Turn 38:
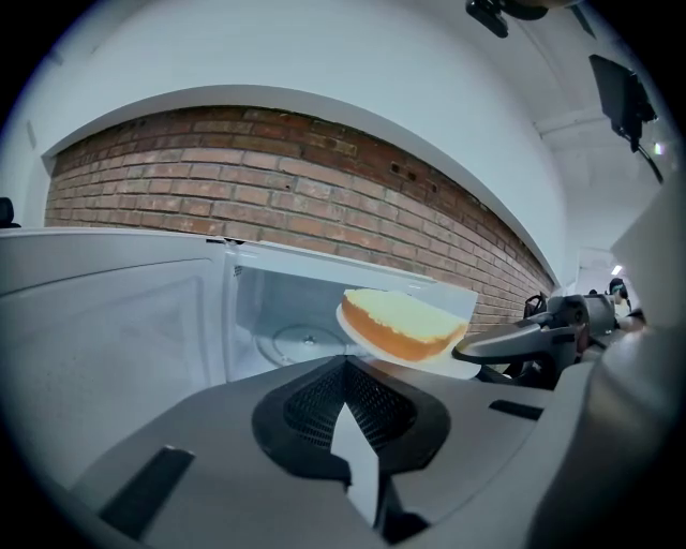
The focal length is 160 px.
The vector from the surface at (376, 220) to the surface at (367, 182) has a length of 13.3cm.
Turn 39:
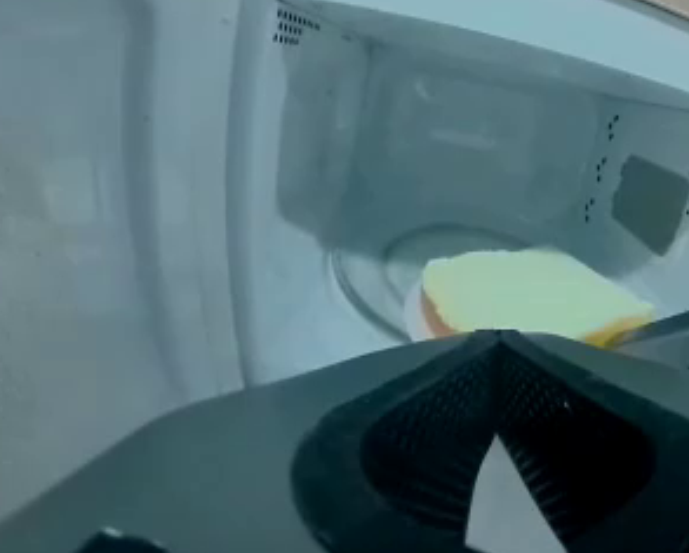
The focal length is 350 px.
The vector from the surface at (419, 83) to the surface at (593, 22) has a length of 28.0cm.
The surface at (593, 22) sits 8.5cm from the camera.
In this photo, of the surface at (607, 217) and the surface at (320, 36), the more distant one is the surface at (607, 217).
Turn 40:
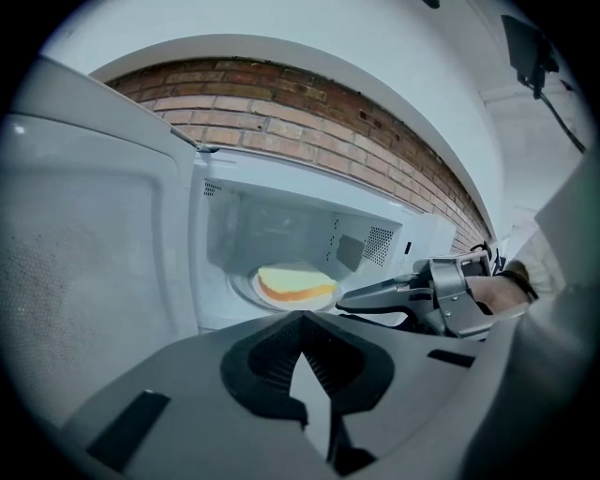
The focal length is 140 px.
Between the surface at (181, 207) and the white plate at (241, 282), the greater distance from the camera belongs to the white plate at (241, 282).
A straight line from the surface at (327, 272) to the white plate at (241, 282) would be 25.9cm long.
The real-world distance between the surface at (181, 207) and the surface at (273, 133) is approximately 39.8cm.
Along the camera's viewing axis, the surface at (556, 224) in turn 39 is 37.6cm out.
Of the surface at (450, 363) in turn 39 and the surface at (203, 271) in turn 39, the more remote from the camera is the surface at (203, 271) in turn 39.
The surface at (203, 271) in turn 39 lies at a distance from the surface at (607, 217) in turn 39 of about 35.9cm.
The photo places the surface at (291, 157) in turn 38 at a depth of 43.1cm.
